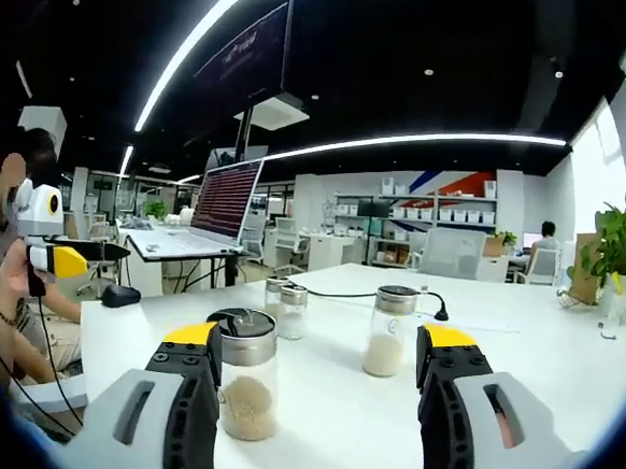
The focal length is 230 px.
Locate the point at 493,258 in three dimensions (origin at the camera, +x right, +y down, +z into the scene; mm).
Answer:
(2083, 308, 2016)

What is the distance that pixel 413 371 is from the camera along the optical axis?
0.854 ft

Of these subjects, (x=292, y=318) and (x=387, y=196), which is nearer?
(x=292, y=318)

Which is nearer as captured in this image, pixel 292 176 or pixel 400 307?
pixel 400 307

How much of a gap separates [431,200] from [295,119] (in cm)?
348.0

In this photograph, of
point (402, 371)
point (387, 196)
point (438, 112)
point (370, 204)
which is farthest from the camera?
point (387, 196)

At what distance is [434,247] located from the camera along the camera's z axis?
1.454m

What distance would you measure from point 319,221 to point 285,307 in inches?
205.91

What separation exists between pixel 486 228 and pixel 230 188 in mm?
4949

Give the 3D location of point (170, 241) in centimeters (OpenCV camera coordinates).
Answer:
(-38.2, 2.2, 52.3)

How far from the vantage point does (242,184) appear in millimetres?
602

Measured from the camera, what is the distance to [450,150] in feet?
12.836

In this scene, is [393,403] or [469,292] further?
[469,292]

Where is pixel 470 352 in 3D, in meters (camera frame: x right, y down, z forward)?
(0.061, 0.047, 0.064)

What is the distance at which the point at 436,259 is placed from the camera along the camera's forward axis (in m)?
1.421

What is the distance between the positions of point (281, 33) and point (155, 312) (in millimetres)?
713

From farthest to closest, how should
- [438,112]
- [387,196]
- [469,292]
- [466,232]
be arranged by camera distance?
[387,196]
[438,112]
[466,232]
[469,292]

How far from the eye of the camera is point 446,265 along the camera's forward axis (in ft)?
4.418

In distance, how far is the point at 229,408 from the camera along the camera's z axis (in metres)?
0.132

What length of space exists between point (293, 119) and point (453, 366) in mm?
3622

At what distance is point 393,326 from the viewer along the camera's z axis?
0.253 m

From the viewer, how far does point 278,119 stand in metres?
3.188

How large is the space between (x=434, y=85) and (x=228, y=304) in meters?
3.058
